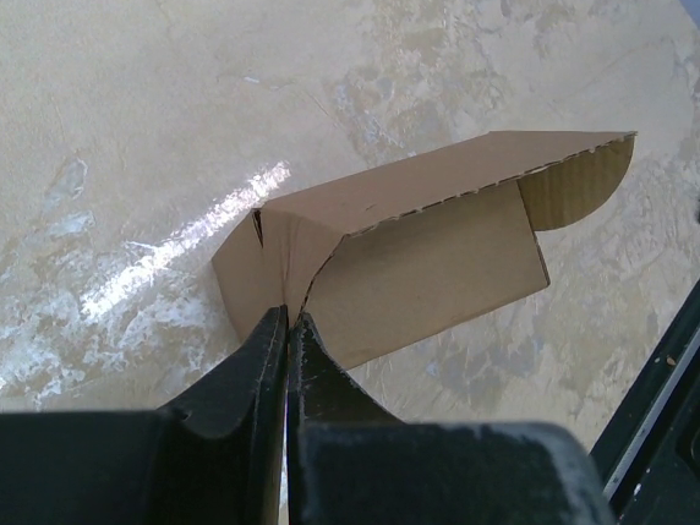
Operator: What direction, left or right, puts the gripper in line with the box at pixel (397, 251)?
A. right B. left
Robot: A
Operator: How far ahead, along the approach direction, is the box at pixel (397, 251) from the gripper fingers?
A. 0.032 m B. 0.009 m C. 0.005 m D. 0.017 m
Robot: A
